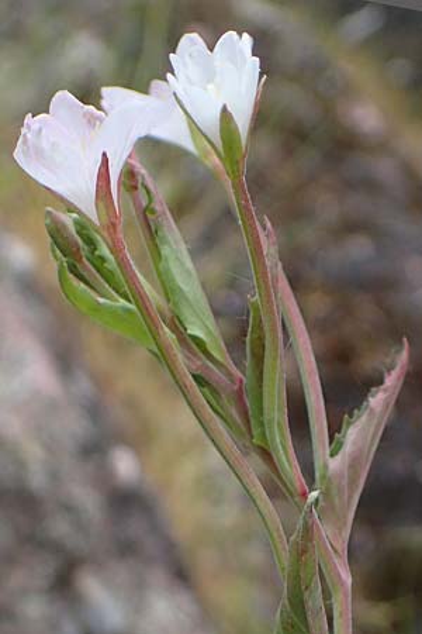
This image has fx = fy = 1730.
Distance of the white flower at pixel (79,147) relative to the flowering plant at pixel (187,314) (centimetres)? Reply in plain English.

The flowering plant at pixel (187,314) and the white flower at pixel (79,147) are 1.4 cm apart.

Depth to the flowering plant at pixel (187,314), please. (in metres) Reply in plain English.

The distance between the lens and the flowering plant at pixel (187,314) is 0.118 m.

